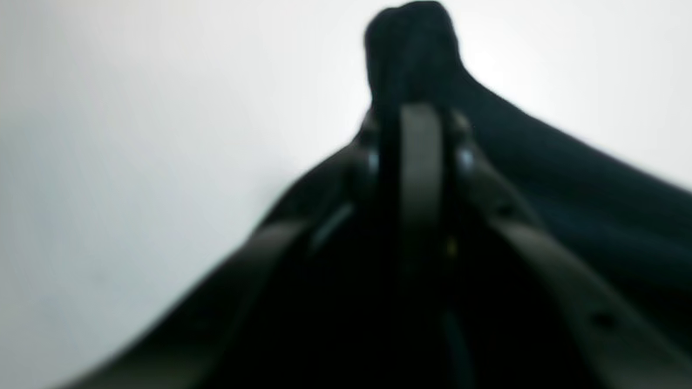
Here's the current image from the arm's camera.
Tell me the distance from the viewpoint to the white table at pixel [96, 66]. About 20.8 centimetres from the camera.
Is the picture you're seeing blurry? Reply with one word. Yes
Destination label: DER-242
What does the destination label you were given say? The destination label says DER-242.
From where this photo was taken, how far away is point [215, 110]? Looks like 20.3 centimetres.
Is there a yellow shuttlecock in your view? No, there isn't one.
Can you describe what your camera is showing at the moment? A dark, nearly black shape rises to a rounded bump near the top middle of the view and spreads out toward the bottom, with a bluish tint on its right side. It looks soft, perhaps like cloth, but the image is too blurry to say for sure. Behind it is a plain, pale whitish background.
